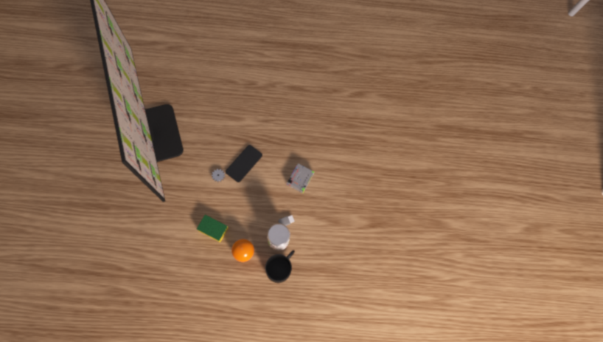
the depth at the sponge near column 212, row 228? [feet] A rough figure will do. 5 ft
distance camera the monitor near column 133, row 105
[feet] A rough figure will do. 4 ft
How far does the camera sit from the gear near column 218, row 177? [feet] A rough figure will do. 5 ft
